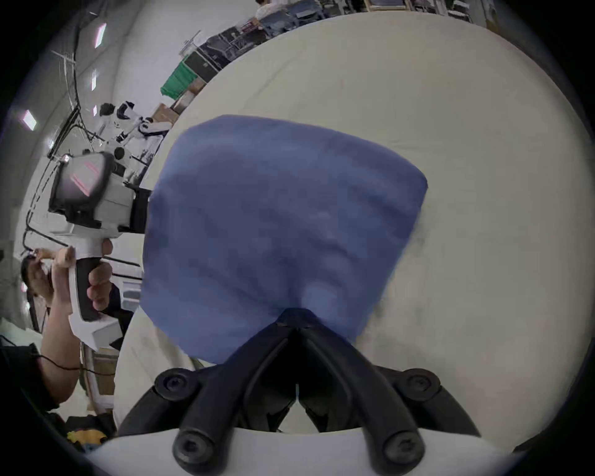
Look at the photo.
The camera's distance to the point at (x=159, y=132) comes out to 1.670 m.
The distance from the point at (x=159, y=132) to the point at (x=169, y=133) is 1.699 m.
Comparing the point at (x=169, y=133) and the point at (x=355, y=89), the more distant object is the point at (x=169, y=133).
